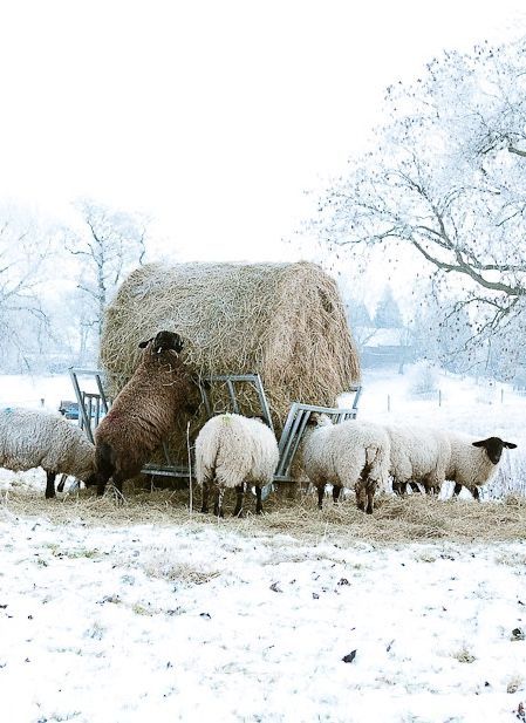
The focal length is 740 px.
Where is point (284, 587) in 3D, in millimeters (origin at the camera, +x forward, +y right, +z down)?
(5383, 154, 1646)

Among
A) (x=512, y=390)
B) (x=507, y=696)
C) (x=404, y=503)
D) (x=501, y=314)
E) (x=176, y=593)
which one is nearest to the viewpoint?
(x=507, y=696)

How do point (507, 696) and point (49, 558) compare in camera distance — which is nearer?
point (507, 696)

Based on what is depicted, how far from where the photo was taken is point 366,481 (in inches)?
365

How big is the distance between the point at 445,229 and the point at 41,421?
9.60 m

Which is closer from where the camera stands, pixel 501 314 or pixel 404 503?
pixel 404 503

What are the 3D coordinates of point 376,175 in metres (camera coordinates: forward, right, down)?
(16.02, 2.46, -4.03)

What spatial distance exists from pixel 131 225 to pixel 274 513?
25334mm

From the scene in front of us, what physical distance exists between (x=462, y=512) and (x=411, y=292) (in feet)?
27.1

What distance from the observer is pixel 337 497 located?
10094 millimetres

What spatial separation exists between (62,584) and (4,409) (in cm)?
584

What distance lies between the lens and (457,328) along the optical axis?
1584 cm

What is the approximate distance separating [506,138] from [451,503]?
315 inches

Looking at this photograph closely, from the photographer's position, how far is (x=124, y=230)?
106ft

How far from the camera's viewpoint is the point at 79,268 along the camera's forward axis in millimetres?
34938

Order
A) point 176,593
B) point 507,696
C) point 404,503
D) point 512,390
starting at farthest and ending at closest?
1. point 512,390
2. point 404,503
3. point 176,593
4. point 507,696

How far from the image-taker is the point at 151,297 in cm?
1139

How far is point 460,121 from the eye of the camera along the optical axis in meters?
15.1

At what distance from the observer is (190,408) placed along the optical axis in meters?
10.6

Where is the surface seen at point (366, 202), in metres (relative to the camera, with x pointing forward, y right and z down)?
(15.96, 2.23, -3.44)

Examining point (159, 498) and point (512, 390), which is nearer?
point (159, 498)

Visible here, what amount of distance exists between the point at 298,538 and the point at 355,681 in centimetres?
369

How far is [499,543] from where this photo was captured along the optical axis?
7.61 m
